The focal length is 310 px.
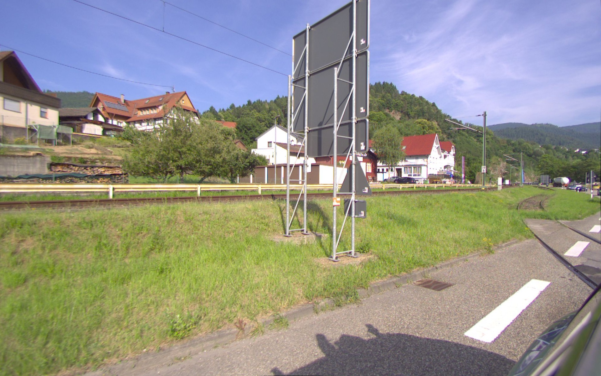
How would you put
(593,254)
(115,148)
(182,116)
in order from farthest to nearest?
(115,148) → (182,116) → (593,254)

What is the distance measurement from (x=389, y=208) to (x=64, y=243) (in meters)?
8.13

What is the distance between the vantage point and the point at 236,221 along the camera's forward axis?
6.68 metres

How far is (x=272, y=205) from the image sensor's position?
822cm

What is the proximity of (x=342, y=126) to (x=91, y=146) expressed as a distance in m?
40.1

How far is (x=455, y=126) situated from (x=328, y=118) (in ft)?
99.6

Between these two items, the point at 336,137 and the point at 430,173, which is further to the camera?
the point at 430,173

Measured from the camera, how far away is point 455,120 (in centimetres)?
3195

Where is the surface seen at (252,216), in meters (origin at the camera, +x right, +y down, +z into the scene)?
(-1.01, 0.69, 7.08)

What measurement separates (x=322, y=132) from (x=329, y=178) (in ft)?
98.9

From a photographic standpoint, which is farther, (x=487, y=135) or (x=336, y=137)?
(x=487, y=135)

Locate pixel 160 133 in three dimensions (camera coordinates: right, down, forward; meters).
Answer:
(-10.74, -3.89, 24.57)

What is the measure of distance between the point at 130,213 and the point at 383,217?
6.59 m

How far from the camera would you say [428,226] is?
8839 millimetres

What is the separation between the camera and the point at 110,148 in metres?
37.9

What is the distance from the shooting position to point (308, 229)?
707 centimetres

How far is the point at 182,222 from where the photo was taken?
5987 mm

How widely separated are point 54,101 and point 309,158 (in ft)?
167

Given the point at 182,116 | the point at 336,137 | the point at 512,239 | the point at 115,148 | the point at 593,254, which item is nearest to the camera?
the point at 336,137

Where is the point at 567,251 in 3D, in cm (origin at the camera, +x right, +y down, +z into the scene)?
(628, 150, 719)

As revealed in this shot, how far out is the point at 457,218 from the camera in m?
10.8

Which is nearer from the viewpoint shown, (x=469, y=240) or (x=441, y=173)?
(x=469, y=240)

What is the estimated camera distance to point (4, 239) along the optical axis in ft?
13.7
